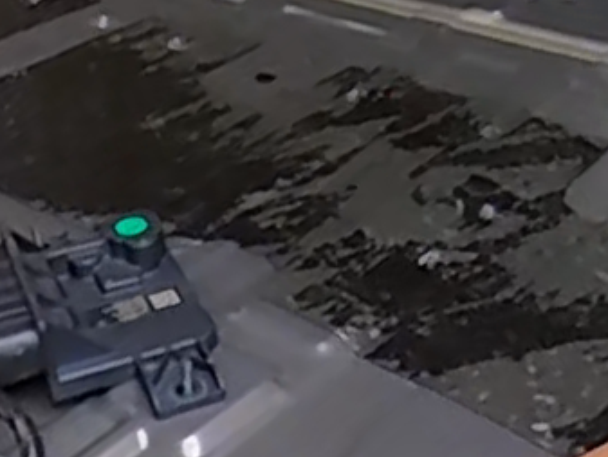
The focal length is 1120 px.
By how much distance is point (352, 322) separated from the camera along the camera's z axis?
1.923ft

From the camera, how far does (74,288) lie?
59.2 cm

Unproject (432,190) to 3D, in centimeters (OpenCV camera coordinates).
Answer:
(8.1, -2.4, 70.3)

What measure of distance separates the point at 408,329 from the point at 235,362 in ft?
0.31

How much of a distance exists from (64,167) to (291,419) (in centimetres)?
31.6

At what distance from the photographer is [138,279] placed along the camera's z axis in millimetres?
599

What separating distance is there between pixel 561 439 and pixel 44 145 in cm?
43.8

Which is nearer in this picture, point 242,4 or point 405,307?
point 405,307

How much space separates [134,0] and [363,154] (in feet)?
1.30

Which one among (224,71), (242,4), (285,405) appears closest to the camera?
(285,405)

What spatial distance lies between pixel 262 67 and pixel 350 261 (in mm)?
316

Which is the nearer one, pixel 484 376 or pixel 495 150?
pixel 484 376

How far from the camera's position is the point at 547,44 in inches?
36.82

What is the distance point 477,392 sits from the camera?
54.0 cm

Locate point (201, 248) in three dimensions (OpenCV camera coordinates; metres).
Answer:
(-0.059, 0.011, 0.649)

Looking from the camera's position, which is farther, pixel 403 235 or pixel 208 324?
pixel 403 235

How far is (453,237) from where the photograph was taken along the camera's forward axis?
0.66 metres

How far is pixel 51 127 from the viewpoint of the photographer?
0.82 metres

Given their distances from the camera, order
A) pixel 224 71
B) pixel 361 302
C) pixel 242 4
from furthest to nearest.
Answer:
pixel 242 4, pixel 224 71, pixel 361 302

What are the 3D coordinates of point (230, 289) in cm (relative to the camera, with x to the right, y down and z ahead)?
(-4.0, 3.3, 61.4)

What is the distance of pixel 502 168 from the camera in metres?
0.73

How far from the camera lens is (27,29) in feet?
3.33

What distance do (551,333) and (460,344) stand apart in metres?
0.05
